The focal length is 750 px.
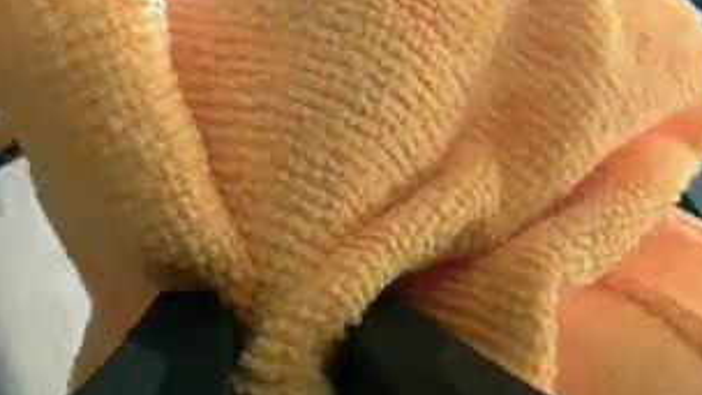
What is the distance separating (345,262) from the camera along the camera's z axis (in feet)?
0.28

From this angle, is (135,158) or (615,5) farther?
(615,5)

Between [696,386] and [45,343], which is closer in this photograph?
[696,386]

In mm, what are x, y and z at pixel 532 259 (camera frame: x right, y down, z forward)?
(21, 7, 95)

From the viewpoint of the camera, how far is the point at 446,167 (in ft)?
0.30

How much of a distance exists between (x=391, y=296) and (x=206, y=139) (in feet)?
0.09

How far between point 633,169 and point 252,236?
0.05 metres

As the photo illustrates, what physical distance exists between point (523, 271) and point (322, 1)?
40 millimetres

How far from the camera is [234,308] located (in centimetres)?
8.3

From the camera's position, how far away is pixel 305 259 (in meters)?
0.08

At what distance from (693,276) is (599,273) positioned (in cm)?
2.2

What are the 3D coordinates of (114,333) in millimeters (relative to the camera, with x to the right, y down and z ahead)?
(-29, 17, 89)

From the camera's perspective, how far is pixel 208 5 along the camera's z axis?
90 millimetres

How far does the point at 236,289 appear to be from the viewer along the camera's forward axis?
3.25 inches

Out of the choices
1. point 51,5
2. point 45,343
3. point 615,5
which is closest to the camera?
point 51,5

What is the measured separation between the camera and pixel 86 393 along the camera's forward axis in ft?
0.21

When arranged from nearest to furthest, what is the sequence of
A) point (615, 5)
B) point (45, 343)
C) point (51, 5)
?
1. point (51, 5)
2. point (615, 5)
3. point (45, 343)

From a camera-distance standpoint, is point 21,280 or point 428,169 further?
point 21,280

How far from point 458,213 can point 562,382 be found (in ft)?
0.10

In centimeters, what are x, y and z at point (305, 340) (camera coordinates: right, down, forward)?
(-0.5, 1.5, 8.1)

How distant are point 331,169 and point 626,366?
49 mm

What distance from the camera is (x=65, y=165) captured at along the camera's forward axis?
8.0 centimetres

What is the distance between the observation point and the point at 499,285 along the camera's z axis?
9.4 centimetres
